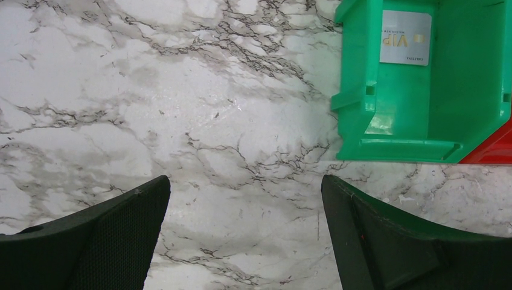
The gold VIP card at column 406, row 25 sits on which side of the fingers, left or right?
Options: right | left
right
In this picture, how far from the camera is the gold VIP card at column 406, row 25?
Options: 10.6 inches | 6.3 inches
10.6 inches
